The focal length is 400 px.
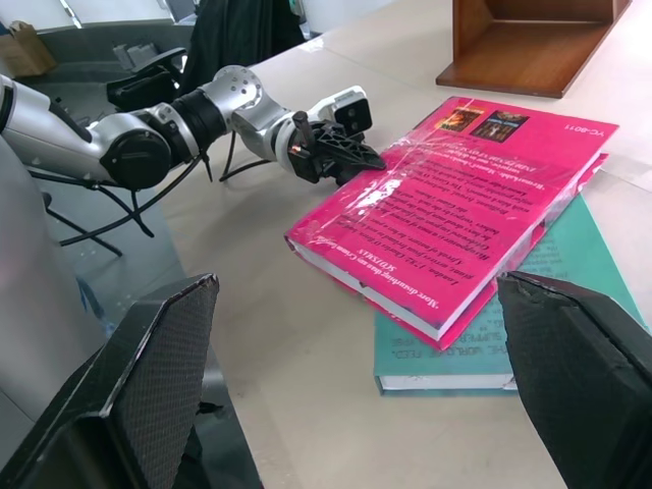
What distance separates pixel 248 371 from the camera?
0.323 meters

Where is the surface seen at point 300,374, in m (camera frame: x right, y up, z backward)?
(-0.016, -0.101, -0.311)

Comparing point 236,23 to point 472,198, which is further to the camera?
point 236,23

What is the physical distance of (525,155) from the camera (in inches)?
13.30

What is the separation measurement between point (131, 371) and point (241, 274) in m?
0.344

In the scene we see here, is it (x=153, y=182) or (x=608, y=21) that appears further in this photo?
(x=608, y=21)

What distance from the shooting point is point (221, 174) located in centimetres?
53.3

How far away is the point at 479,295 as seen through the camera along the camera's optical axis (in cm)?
27.1

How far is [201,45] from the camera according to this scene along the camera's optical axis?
1.036 metres

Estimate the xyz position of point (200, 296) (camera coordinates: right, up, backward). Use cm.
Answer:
(-2.7, -1.2, -9.1)

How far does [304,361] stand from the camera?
0.317 metres

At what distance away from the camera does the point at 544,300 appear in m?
0.078

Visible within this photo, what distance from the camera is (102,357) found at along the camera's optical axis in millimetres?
65

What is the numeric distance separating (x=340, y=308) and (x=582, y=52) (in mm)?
440

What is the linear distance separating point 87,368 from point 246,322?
0.984ft

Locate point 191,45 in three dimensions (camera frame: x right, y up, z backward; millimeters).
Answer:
(-338, 518, -1044)

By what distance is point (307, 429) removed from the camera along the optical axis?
281 millimetres

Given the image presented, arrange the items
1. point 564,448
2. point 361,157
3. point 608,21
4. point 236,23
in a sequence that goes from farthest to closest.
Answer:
point 236,23 > point 608,21 > point 361,157 > point 564,448

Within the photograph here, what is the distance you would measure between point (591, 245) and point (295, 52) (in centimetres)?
67.1

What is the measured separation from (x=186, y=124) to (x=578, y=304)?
40.4cm

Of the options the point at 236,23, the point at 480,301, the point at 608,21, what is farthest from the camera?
the point at 236,23

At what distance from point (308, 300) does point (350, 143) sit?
15.3 cm
